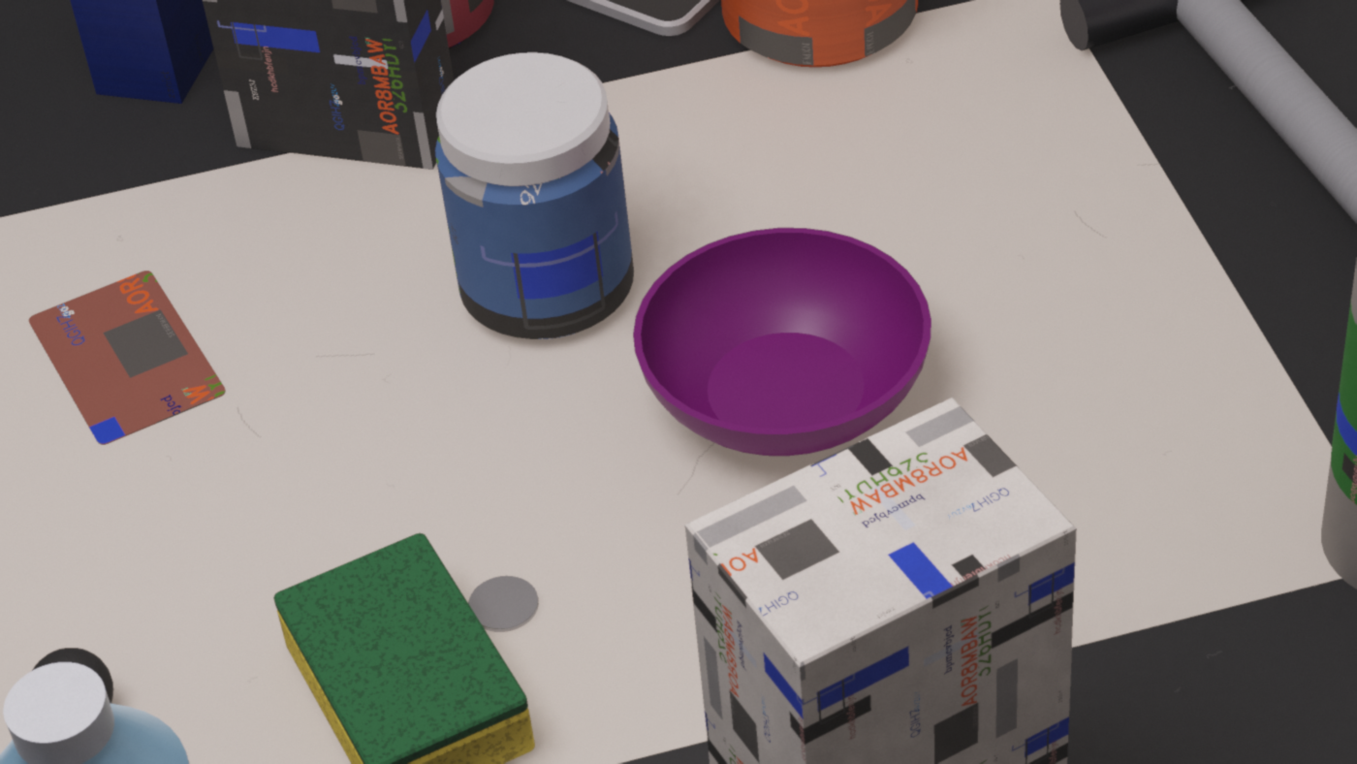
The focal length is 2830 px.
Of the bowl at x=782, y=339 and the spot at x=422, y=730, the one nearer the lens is the spot at x=422, y=730.
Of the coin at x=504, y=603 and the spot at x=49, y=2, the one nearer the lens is the coin at x=504, y=603.
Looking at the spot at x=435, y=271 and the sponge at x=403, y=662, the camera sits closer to the sponge at x=403, y=662.
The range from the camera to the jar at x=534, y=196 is 1.064m.
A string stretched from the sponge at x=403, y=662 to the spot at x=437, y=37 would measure 0.321m.
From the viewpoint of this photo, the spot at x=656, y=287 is 1.086m away.
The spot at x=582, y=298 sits 1.104m from the camera.
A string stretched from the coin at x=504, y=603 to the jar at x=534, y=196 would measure 0.156m.
